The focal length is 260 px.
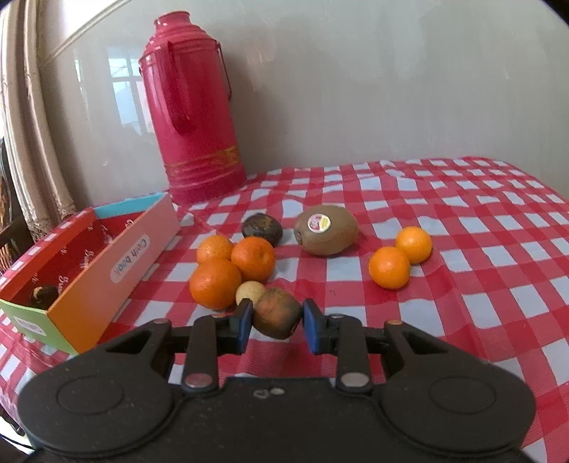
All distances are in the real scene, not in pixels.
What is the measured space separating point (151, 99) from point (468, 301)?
49.8 cm

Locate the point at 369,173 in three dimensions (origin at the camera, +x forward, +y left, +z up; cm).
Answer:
(42.6, -15.8, 11.7)

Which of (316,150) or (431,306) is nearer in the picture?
(431,306)

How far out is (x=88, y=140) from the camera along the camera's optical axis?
0.57 metres

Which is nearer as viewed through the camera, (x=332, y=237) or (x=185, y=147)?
(x=332, y=237)

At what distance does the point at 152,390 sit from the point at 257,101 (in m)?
0.53

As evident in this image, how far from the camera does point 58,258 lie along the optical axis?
282mm

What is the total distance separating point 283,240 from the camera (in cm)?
28.2

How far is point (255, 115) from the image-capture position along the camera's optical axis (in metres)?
0.49

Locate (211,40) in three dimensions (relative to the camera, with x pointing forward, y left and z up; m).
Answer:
(0.340, 0.111, 0.336)

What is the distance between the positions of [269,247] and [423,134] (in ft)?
1.43

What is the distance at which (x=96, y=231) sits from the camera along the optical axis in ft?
1.19

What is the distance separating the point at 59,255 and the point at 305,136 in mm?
483

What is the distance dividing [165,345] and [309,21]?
55.1 cm

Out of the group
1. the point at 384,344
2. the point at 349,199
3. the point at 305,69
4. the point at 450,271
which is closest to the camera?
the point at 384,344

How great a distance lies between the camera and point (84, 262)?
0.32 meters

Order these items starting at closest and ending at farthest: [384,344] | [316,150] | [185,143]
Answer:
[384,344] → [185,143] → [316,150]

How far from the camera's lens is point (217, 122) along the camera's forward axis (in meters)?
0.40

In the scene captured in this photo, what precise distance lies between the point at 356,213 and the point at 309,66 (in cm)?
32.7

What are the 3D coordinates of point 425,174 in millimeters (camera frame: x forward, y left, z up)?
(383, -247, 112)

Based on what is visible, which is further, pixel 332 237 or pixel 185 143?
pixel 185 143

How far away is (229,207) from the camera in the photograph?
0.40m

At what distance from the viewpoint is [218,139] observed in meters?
0.41
